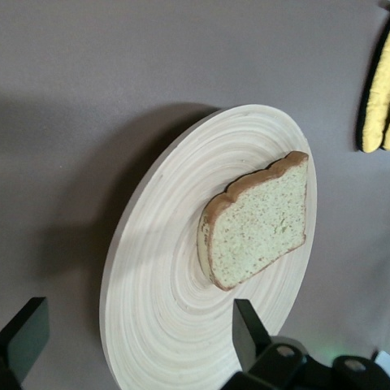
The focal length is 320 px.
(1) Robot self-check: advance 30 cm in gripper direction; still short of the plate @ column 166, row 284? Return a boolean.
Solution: false
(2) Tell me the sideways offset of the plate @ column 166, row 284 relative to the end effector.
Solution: right: 1.6 cm
